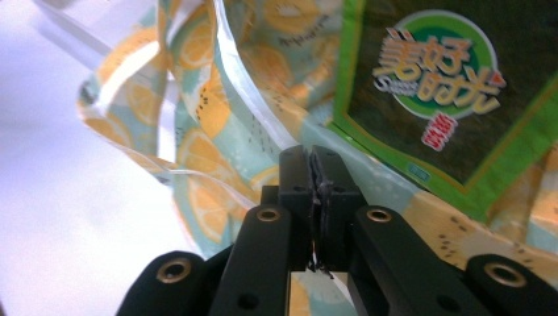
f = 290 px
the green snack packet at pixel (449, 92) to the surface at (361, 253) dist ... 94 millimeters
the surface at (74, 165) to the surface at (170, 140) dist ... 84 millimeters
the surface at (463, 137) to the surface at (15, 61) dist ... 443 millimeters
the surface at (267, 25) to the surface at (129, 26) dist ... 210 millimeters
the green snack packet at pixel (449, 92) distance from lens ... 126 millimeters
the surface at (129, 26) distance from lens ... 336 millimeters
measured depth of the surface at (463, 137) ... 132 millimeters
